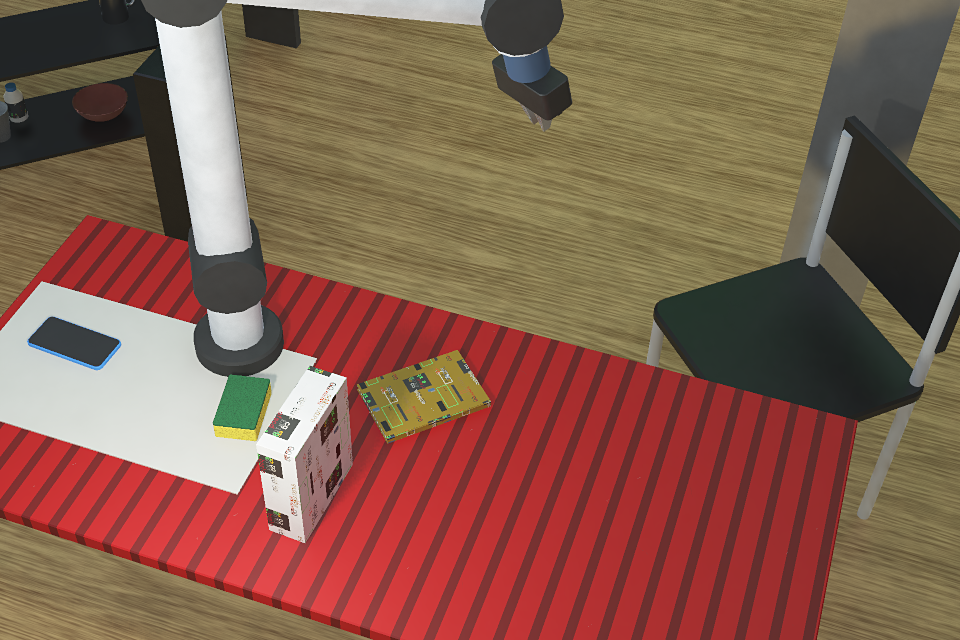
Give me the depth of the box at pixel (306, 453). [feet] Return JSON. Answer: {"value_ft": 5.9}
The surface at (826, 89) and the book at pixel (423, 396): which is further from the camera? Return JSON. Answer: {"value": "surface at (826, 89)"}
What's the straight distance from the surface at (379, 225) over to the surface at (956, 201) (feet)? Return JSON. Answer: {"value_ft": 5.4}
